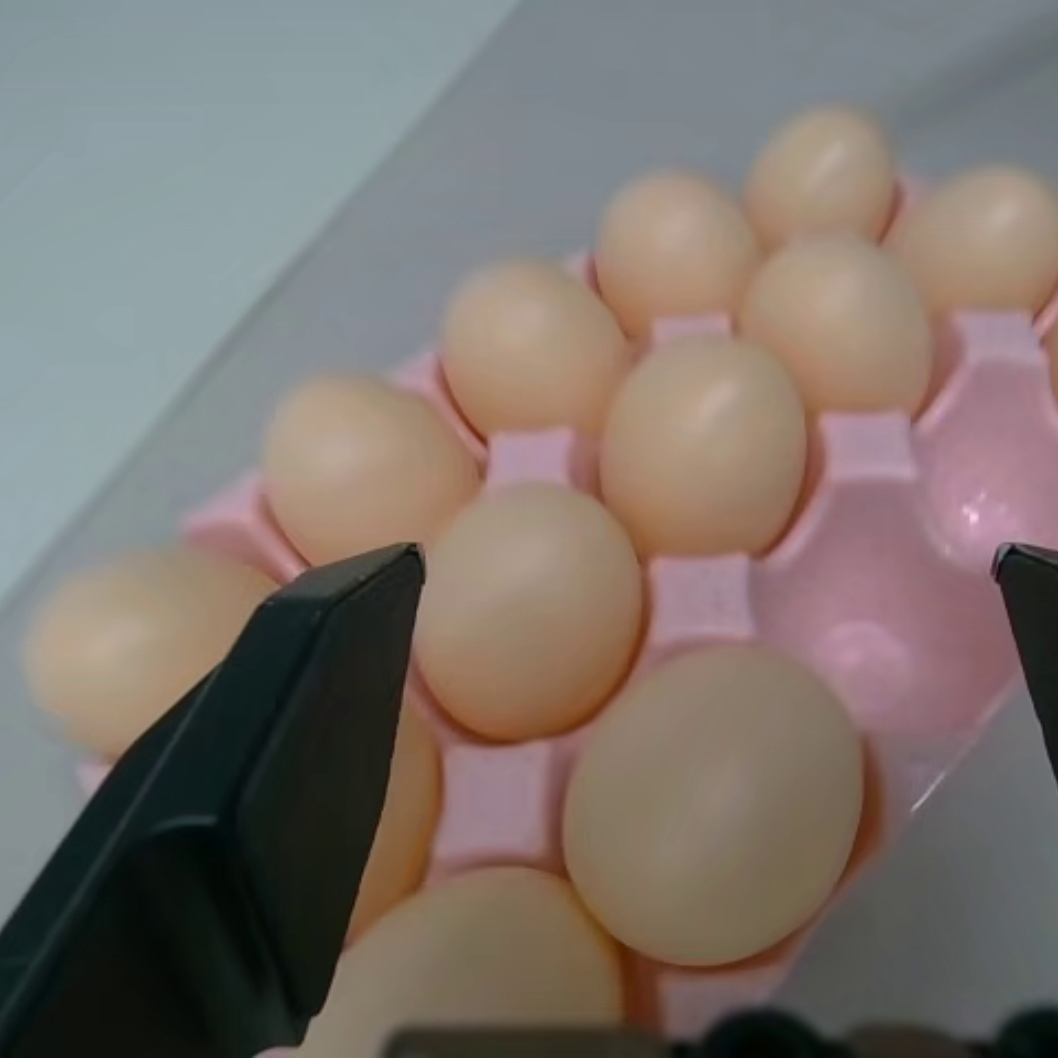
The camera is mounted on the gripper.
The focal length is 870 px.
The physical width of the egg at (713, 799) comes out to 4 cm.
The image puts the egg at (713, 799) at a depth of 11 cm.
